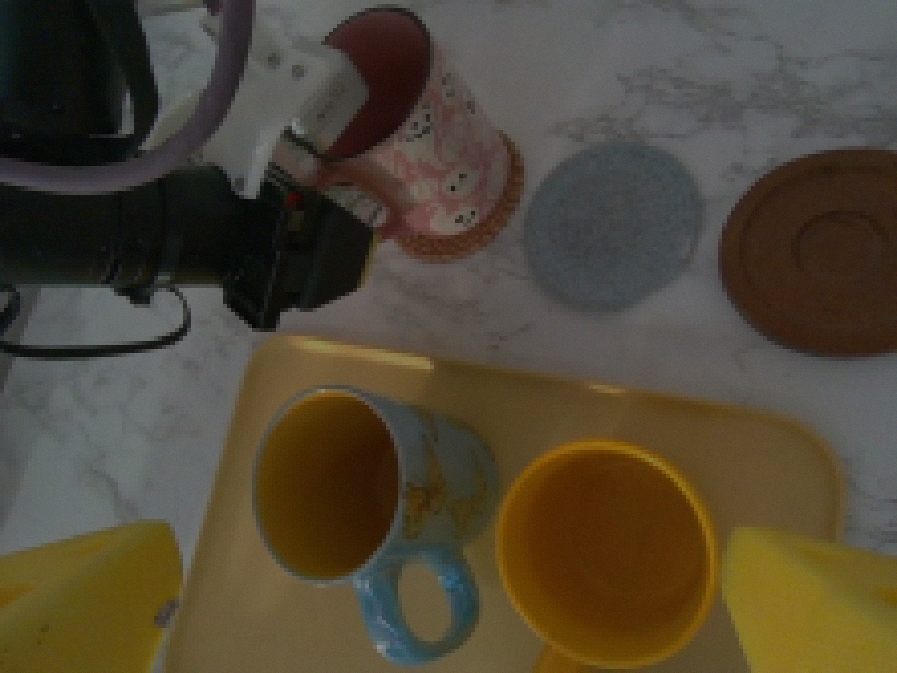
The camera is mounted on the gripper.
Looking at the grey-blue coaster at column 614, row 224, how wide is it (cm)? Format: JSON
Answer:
{"result_cm": 10.4}
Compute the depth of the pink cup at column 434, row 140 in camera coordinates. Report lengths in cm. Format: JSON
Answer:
{"result_cm": 29.2}
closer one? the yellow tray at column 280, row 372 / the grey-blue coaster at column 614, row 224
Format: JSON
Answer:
{"result": "grey-blue coaster"}
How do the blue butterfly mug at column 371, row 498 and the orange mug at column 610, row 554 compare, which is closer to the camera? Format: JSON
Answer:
{"result": "orange mug"}
